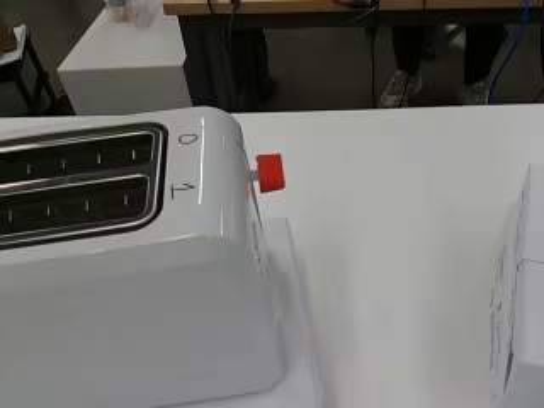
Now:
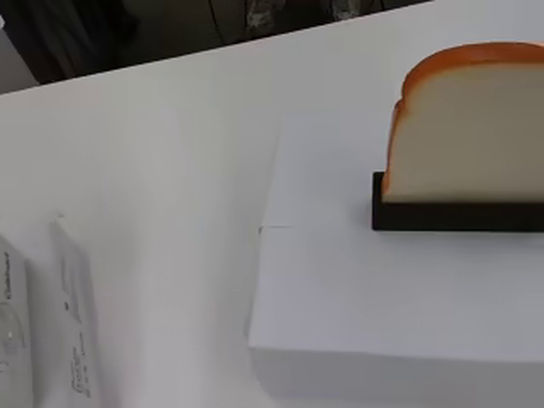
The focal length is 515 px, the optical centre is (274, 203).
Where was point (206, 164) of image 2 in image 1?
[417, 201]
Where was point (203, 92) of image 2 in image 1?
[411, 139]
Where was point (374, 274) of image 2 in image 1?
out of view
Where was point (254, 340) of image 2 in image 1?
[528, 358]
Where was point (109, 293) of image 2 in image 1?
[323, 297]
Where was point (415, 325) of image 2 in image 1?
out of view
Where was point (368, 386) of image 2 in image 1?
out of view
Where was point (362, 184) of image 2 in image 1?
out of view
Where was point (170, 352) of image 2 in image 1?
[386, 364]
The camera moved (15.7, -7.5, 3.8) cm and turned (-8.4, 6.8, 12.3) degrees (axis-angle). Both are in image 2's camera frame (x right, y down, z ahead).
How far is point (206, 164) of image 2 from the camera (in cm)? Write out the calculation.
Same point in image 1: (417, 201)
Lens distortion: small
With the camera's turn undone = (417, 201) rotated by (8.4, -6.8, -12.3) degrees = (343, 103)
Disparity in x = 343 - 206 = 137 px
Pixels from centre = 343 - 274 = 69 px
Depth = (focal length * move right - pixels from centre * move ahead) / disparity = (515 * 15.7 - 69 * 3.8) / 137 = (8085.5 - 262.2) / 137 = 7823.3 / 137 = 57.1 cm
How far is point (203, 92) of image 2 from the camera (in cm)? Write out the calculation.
Same point in image 1: (411, 139)
Lens distortion: small
With the camera's turn undone = (411, 139) rotated by (8.4, -6.8, -12.3) degrees = (326, 41)
Disparity in x = 326 - 203 = 123 px
Pixels from centre = 326 - 274 = 52 px
Depth = (focal length * move right - pixels from centre * move ahead) / disparity = (515 * 15.7 - 52 * 3.8) / 123 = (8085.5 - 197.6) / 123 = 7887.9 / 123 = 64.1 cm
